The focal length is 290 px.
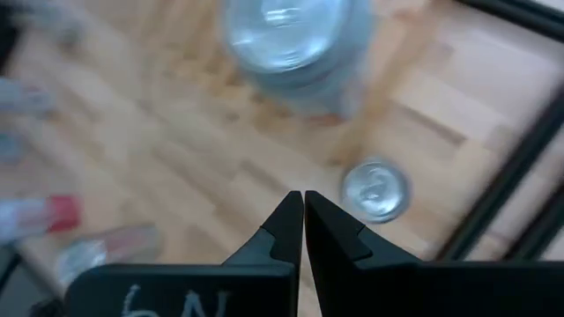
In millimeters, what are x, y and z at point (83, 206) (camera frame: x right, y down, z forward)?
(-356, 91, 513)

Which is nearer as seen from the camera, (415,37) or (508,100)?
(508,100)

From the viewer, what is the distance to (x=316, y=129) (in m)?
0.396

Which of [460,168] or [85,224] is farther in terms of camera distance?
[85,224]

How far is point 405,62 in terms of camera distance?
365 millimetres

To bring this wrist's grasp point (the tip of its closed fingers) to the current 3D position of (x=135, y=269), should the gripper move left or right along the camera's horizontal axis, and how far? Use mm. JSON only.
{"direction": "left", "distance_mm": 29}

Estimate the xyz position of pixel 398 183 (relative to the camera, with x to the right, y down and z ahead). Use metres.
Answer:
(0.103, 0.024, 0.248)

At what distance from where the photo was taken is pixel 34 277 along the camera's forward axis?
0.540 metres

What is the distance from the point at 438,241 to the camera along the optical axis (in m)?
0.345

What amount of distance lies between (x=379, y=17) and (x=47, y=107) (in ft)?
1.992

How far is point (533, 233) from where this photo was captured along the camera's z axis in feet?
0.999

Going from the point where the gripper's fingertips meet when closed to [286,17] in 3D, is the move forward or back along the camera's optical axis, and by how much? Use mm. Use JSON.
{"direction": "forward", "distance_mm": 59}

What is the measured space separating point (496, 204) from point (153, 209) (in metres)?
0.475

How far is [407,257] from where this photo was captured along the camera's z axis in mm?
60

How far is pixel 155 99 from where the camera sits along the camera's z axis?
0.477 m

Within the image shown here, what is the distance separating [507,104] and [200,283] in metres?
0.409

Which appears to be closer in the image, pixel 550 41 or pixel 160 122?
pixel 550 41

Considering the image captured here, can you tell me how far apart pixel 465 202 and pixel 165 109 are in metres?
0.451

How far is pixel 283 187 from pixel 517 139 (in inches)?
11.33

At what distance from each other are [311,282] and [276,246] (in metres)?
0.362

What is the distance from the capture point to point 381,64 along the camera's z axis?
1.225 feet

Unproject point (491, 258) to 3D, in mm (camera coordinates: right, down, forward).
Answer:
(241, 117, 323)

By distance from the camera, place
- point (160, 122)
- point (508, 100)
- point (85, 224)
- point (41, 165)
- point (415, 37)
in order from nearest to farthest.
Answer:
point (508, 100), point (415, 37), point (160, 122), point (85, 224), point (41, 165)

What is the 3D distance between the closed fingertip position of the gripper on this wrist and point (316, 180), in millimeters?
287

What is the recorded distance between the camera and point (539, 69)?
12.66 inches

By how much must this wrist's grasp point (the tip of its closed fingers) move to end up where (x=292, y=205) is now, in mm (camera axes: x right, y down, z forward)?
(-7, -3, -20)

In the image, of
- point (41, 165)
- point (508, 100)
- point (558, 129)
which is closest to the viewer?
point (558, 129)
